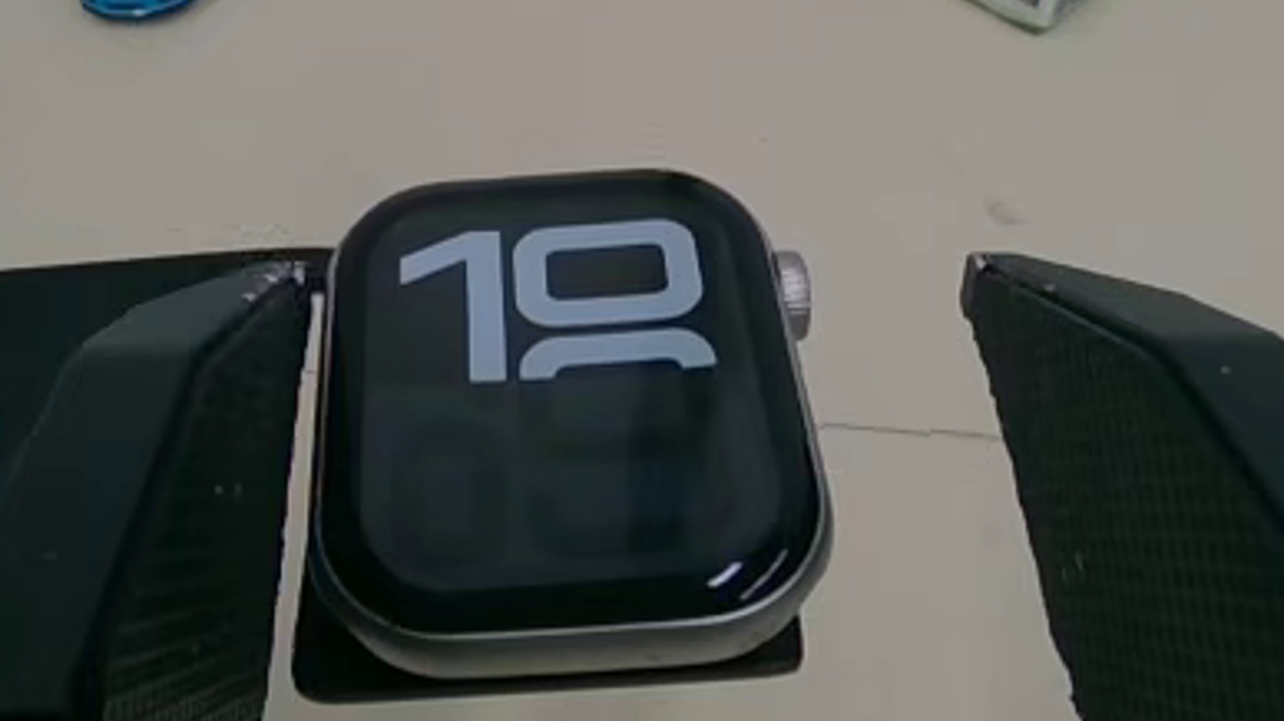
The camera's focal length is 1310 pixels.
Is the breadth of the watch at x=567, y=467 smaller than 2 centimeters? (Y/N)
N
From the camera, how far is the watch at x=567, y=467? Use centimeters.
roughly 9 centimeters
